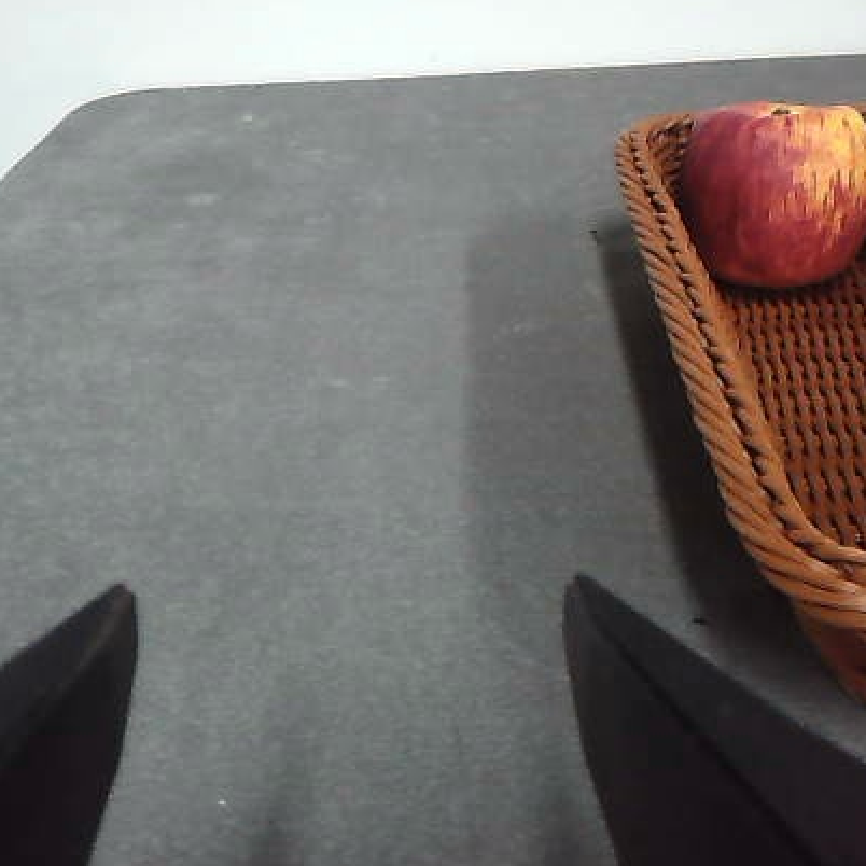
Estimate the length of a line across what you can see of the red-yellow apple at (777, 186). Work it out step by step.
Actual span ≈ 6.8 cm
Edge pixels: (777, 104), (777, 287)
Span in the image = 287 − 104 = 183 px
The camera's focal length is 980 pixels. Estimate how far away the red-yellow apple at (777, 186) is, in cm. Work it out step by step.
Distance from the camera = focal length × actual span ÷ span in the image = 980 × 6.8 ÷ 183 = 36.4 cm
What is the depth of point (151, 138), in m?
0.653
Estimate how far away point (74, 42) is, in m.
0.708
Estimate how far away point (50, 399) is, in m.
0.383
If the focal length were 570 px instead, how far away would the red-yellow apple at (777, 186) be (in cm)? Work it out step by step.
Distance from the camera = focal length × actual span ÷ span in the image = 570 × 6.8 ÷ 183 = 21.2 cm
